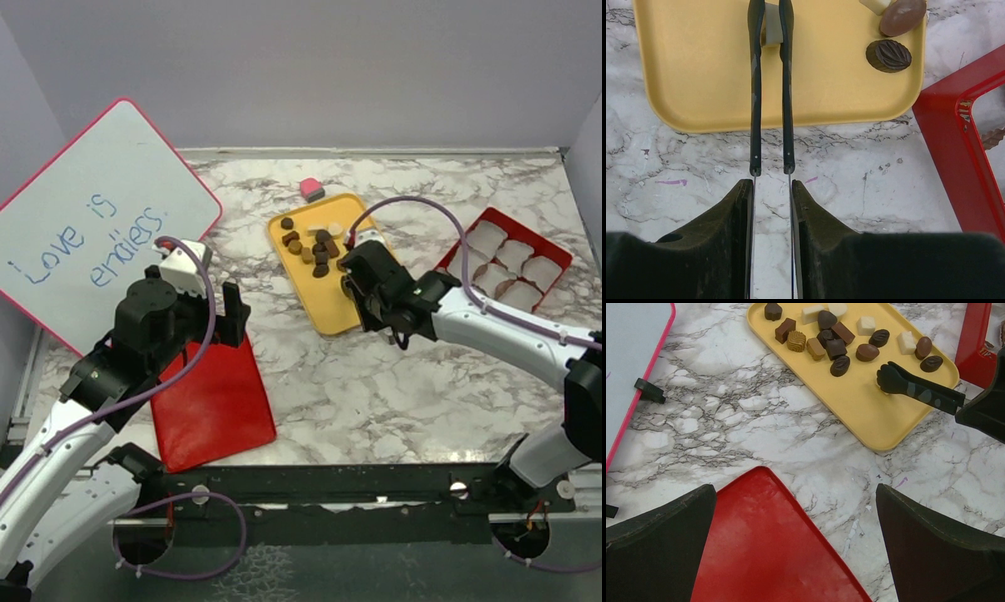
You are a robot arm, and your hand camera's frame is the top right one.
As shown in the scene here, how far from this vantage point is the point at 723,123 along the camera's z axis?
21.9 cm

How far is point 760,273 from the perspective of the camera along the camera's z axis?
0.843 feet

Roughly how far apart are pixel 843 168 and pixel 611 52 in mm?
213

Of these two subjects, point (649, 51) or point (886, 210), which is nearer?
point (649, 51)

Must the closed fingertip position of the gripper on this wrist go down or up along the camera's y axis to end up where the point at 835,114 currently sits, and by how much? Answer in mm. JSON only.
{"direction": "up", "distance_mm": 50}

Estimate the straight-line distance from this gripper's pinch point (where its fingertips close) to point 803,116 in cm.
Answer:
9.7

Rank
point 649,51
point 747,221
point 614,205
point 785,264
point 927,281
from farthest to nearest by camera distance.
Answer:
point 785,264
point 614,205
point 649,51
point 747,221
point 927,281

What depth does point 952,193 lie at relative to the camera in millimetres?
263

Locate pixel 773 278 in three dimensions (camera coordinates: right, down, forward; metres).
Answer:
(-0.032, 0.125, 0.260)

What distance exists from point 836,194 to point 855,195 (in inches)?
0.71

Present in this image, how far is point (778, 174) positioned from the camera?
9.47 inches

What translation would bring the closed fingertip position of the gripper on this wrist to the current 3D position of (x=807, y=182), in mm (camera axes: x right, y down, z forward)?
(20, 10, 99)

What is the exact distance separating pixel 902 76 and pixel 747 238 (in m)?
0.191

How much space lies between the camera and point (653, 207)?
8.88 inches

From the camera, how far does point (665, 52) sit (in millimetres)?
201

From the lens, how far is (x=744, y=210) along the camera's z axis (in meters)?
0.109

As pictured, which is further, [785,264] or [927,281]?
[785,264]

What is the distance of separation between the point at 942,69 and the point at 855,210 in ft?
0.490

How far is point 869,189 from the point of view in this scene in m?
0.259

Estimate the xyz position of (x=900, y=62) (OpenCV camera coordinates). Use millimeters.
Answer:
(75, -69, 222)

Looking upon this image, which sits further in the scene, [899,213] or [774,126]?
[899,213]

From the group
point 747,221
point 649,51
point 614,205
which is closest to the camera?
point 747,221

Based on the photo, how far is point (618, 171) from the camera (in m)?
0.214

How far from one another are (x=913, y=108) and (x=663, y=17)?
220 mm

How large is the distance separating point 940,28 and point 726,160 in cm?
21.6

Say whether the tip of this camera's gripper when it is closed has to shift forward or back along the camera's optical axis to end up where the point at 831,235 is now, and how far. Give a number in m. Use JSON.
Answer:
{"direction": "back", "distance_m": 0.074}

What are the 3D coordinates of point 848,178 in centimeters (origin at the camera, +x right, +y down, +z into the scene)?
(3.9, 2.7, 25.3)
